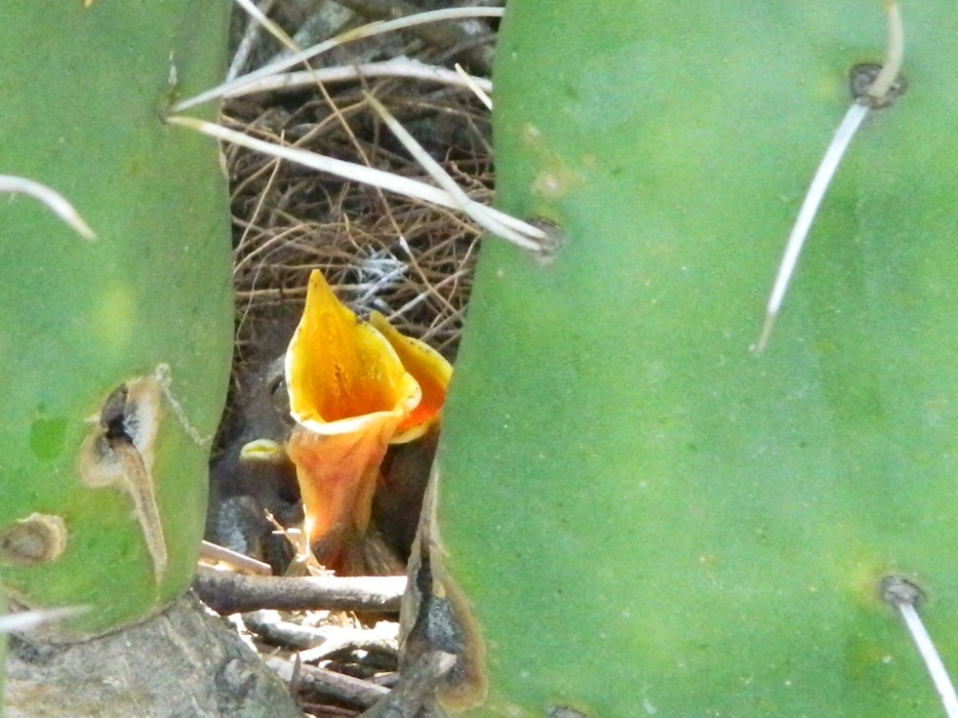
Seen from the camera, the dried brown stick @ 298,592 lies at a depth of 0.386 m.
